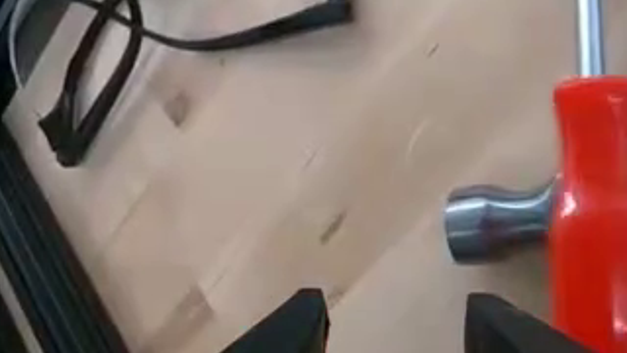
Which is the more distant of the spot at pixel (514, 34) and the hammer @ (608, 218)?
the spot at pixel (514, 34)
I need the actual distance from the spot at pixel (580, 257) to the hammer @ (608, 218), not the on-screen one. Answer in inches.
0.4 in
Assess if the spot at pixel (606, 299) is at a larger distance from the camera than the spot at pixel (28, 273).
no
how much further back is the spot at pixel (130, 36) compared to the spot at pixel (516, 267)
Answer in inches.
3.6 in
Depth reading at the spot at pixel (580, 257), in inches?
4.8 in
